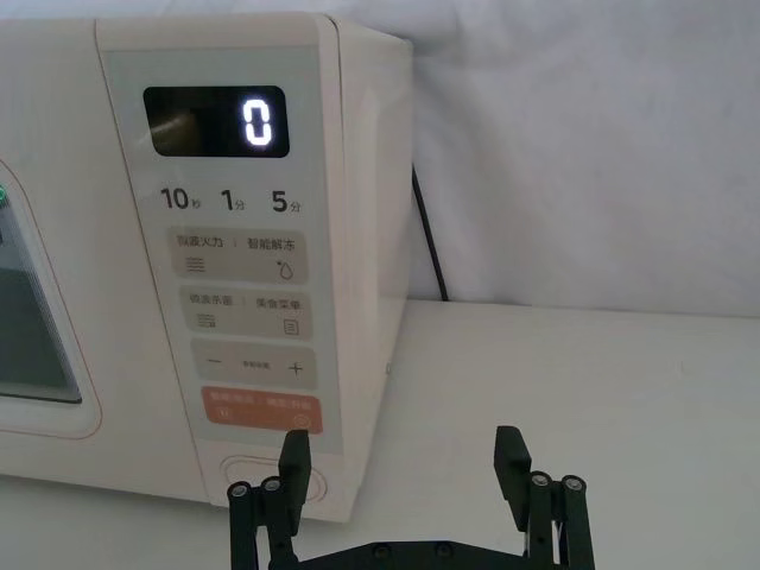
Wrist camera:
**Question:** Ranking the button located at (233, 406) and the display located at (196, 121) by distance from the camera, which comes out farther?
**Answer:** the button

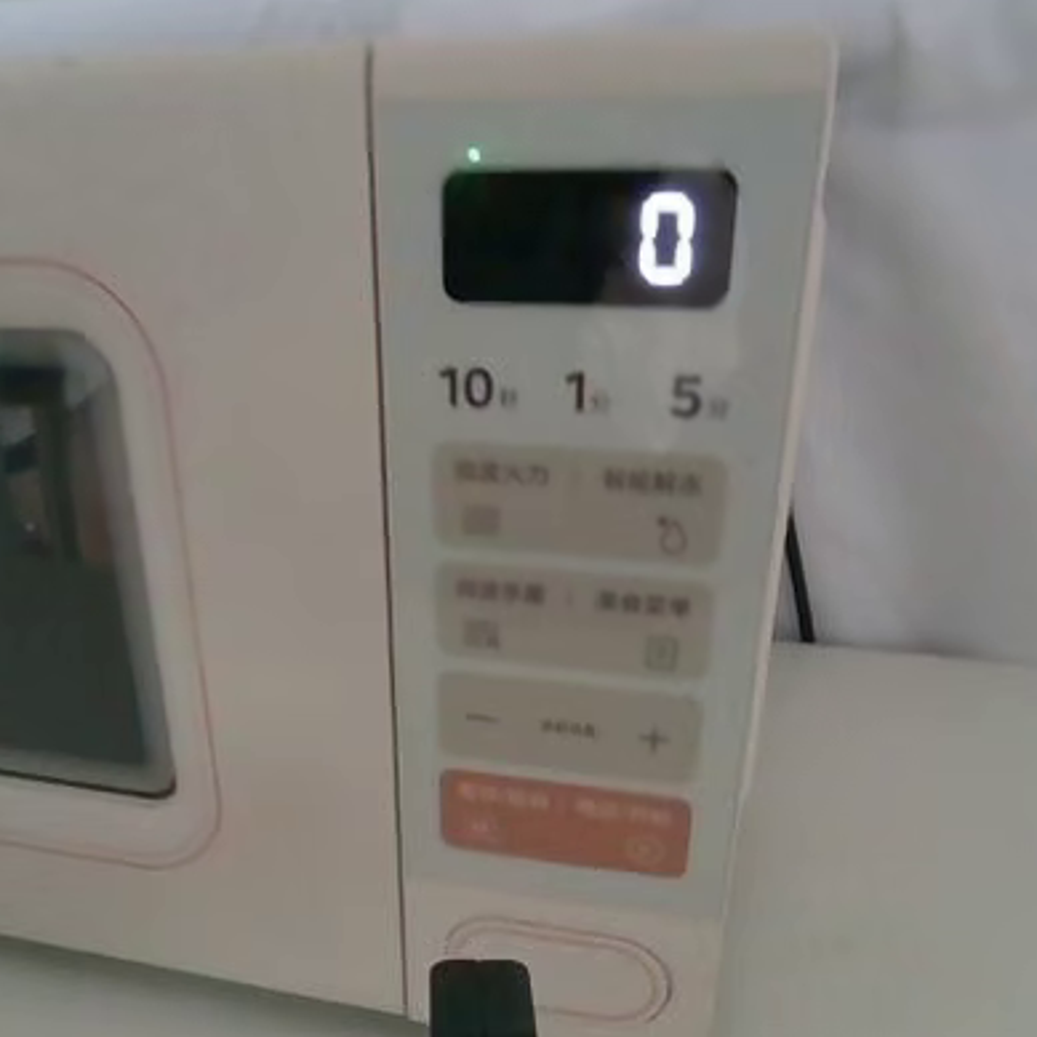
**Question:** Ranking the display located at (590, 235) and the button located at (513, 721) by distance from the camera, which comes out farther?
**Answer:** the button

